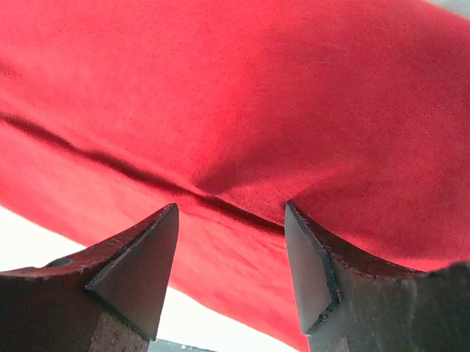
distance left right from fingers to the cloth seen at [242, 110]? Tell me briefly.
Close to 0.6 centimeters right.
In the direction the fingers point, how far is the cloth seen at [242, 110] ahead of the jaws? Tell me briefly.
1.3 centimeters ahead.
